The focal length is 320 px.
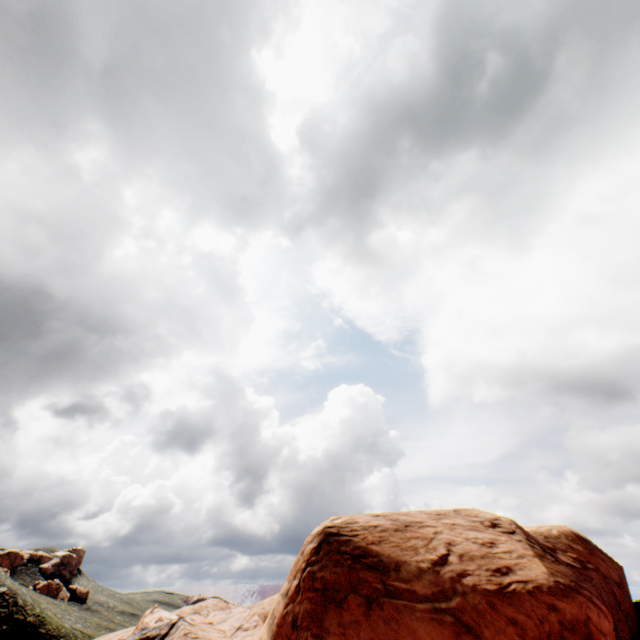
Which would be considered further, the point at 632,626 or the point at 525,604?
the point at 632,626

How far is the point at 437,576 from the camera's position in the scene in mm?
9555

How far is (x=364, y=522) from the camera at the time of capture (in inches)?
481

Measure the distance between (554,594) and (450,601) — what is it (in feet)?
9.73

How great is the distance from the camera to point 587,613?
8703 millimetres

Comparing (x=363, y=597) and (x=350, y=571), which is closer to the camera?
(x=363, y=597)

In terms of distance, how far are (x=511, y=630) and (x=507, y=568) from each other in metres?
1.95

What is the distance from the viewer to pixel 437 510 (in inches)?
613

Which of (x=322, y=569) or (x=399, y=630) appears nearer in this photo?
(x=399, y=630)

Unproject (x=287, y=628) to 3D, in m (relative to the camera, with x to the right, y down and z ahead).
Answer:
(-1.00, 9.47, 9.82)

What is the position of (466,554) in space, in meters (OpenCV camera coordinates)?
(4.84, 7.75, 10.58)

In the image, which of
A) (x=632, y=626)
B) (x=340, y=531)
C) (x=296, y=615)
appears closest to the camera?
(x=296, y=615)

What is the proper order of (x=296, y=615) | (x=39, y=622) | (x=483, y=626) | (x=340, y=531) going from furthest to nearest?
(x=39, y=622), (x=340, y=531), (x=296, y=615), (x=483, y=626)

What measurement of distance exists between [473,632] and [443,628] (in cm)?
75

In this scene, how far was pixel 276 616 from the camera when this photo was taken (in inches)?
411

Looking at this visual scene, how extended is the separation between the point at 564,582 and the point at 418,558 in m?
4.31

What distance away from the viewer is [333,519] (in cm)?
1242

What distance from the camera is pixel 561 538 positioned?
16750 mm

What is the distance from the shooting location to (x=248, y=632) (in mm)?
21453

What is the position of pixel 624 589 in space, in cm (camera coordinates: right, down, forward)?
(1516, 1342, 1593)

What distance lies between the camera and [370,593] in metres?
9.23

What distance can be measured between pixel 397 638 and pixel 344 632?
58.9 inches

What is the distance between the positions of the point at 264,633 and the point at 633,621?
1797cm
